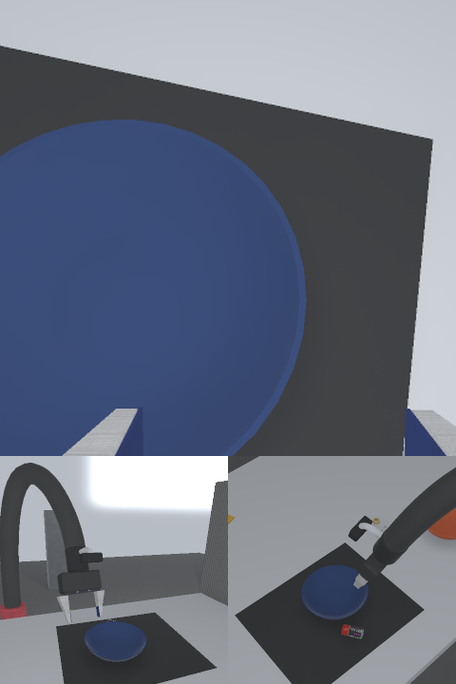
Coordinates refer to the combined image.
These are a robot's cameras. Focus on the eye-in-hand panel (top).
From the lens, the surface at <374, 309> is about 24.6 centimeters away.
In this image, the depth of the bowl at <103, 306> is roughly 24.1 centimeters.
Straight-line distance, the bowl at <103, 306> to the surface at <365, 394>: 13.8 centimeters.
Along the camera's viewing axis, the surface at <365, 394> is 23.1 centimeters out.
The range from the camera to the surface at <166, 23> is 31.2 centimeters.
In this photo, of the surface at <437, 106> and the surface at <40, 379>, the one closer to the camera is the surface at <40, 379>.
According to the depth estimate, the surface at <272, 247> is 22.6 centimeters from the camera.
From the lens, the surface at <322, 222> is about 26.3 centimeters away.
